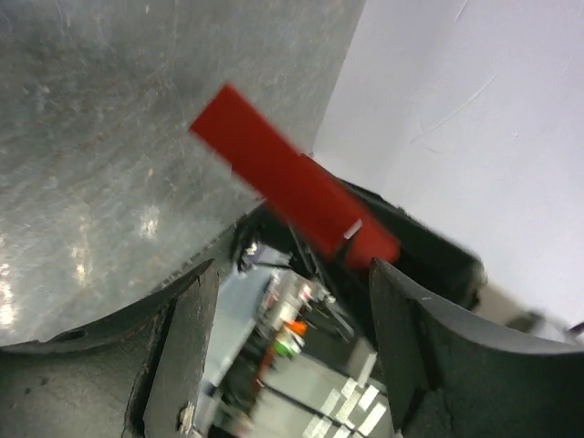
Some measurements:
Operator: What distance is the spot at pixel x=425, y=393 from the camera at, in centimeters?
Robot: About 8.3cm.
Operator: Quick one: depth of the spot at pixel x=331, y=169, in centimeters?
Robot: About 81.3cm.
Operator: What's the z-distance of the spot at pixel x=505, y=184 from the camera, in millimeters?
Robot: About 715mm.
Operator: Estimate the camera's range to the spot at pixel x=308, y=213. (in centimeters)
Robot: About 15.0cm.
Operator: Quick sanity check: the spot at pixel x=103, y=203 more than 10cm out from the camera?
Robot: Yes.
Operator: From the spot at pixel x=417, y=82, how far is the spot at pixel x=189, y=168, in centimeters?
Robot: About 56.7cm.
